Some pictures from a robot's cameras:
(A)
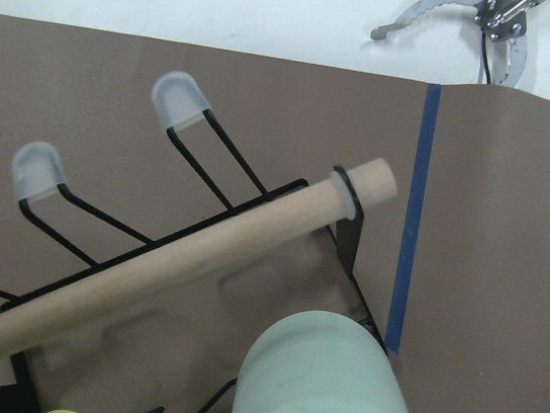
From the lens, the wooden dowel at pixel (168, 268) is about 0.15 metres away.
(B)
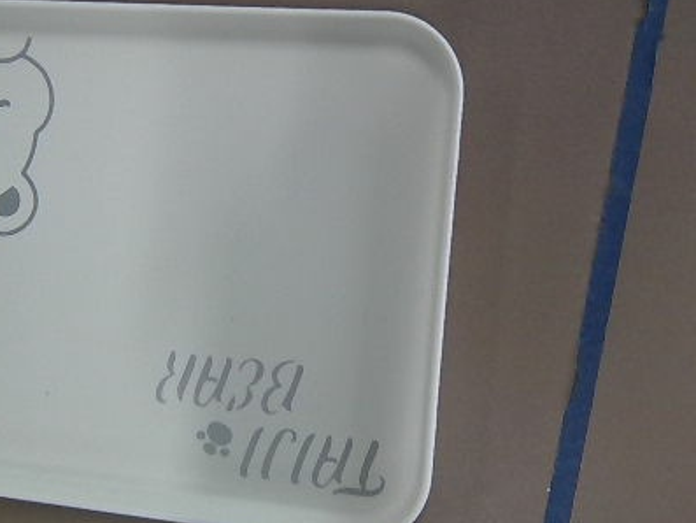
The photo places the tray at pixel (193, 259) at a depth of 0.36 metres.
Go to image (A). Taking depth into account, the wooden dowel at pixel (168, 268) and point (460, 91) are 0.28 metres apart.
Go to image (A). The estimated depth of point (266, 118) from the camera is 0.36 metres.
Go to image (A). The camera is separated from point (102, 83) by 0.38 metres.
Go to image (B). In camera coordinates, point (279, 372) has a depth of 0.35 metres.
